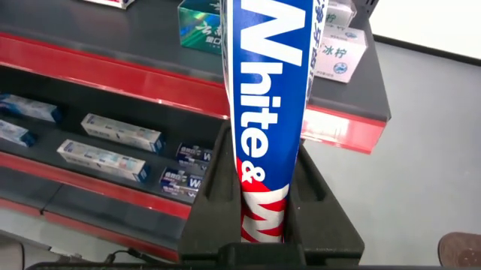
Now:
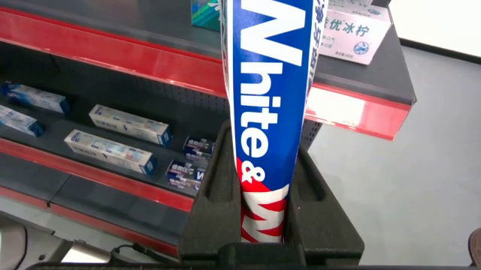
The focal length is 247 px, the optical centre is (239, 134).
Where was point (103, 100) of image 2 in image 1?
[95, 109]
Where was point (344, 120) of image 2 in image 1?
[324, 136]
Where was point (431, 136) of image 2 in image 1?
[419, 135]
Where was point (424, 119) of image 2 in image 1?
[412, 118]
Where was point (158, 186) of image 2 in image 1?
[151, 193]
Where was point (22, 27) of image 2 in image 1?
[13, 50]
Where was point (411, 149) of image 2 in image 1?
[400, 148]
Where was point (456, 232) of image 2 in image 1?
[444, 228]
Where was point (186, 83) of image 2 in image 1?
[174, 102]
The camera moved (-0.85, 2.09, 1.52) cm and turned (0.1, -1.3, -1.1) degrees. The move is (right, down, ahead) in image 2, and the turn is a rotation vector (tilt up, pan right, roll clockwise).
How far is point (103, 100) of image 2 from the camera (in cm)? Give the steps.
In image 1: (95, 109)
Lens distortion: small
Corrected for the turn = (95, 109) rotated by (-0.1, 1.3, 1.1) degrees = (103, 107)
Shift in y = 107 - 100 = 7 px, too small to triangulate
Depth ≈ 85.0 cm
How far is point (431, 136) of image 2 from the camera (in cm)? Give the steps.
In image 1: (419, 135)
Lens distortion: small
Corrected for the turn = (419, 135) rotated by (-0.1, 1.3, 1.1) degrees = (428, 139)
Shift in x = 428 - 431 = -3 px, too small to triangulate
Depth ≈ 156.8 cm
